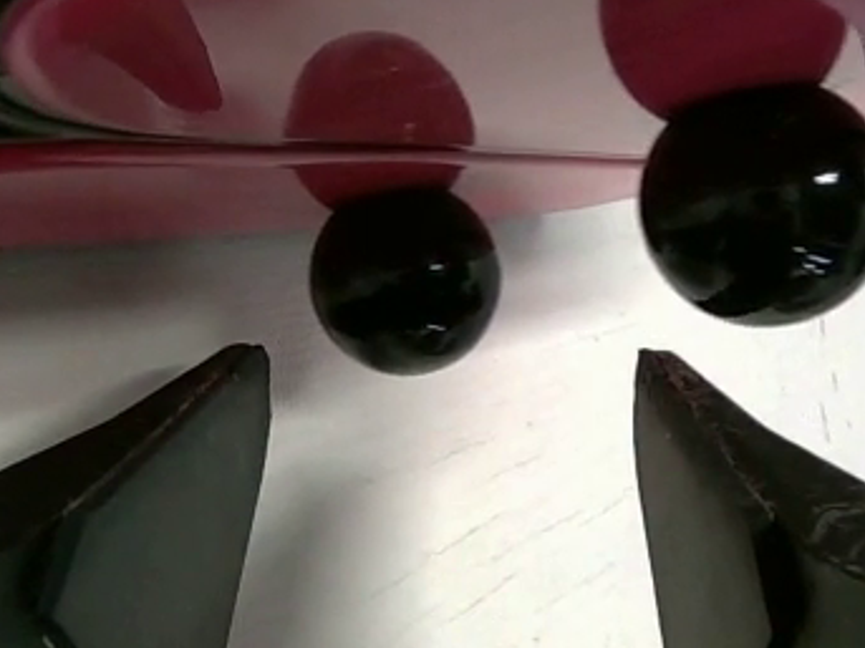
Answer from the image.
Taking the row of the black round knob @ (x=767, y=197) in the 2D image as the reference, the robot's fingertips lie below it.
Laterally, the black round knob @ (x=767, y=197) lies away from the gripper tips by 3.7 cm right.
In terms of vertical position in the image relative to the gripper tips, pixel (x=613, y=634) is further down.
